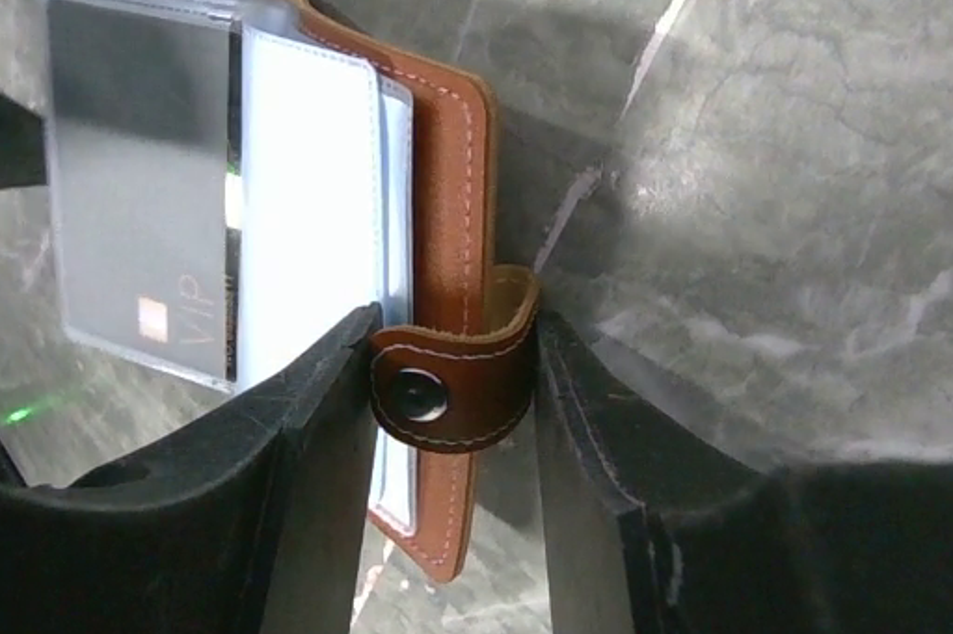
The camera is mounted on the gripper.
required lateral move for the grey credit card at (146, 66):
Left.
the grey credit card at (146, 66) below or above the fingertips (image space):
Above.
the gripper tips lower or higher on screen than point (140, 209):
Lower.
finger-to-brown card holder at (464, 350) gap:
2 cm.
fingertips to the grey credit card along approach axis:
6 cm.
